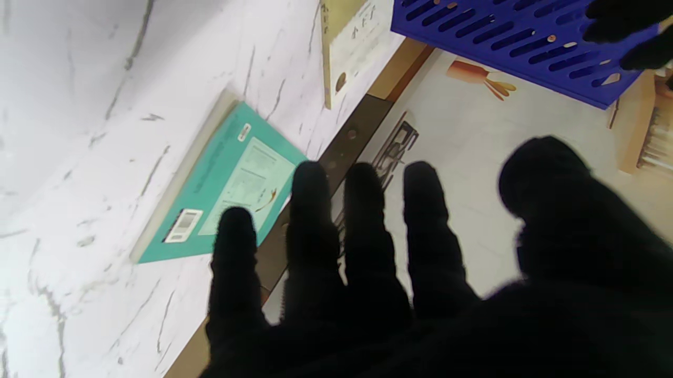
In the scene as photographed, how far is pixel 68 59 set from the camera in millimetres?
126

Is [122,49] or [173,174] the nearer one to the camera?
[122,49]

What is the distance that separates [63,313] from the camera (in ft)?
0.624

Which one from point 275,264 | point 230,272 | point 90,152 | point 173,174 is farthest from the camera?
point 275,264

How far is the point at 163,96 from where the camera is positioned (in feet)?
0.599

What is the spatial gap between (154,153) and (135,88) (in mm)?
50

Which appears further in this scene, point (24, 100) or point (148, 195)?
point (148, 195)

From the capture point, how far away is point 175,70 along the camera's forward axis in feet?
0.592

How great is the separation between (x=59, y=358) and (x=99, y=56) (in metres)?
0.220

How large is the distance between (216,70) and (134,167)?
0.091 metres

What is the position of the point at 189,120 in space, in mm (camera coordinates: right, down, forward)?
(-103, -51, 213)

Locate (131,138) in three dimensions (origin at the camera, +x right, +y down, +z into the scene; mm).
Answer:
(-121, -31, 176)

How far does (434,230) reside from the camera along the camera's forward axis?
0.102 metres

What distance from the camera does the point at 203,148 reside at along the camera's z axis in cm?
23.8

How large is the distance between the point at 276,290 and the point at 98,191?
0.420 m

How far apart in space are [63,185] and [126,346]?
0.699 ft

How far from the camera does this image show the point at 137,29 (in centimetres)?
14.7

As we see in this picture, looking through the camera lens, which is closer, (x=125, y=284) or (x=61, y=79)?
(x=61, y=79)

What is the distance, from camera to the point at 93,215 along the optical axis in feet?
0.580

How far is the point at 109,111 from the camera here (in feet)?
0.507

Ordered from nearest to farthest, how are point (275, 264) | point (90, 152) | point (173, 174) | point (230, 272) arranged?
point (230, 272) → point (90, 152) → point (173, 174) → point (275, 264)

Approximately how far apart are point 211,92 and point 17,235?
143mm

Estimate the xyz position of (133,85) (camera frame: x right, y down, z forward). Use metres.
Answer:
(-0.109, -0.058, 0.160)
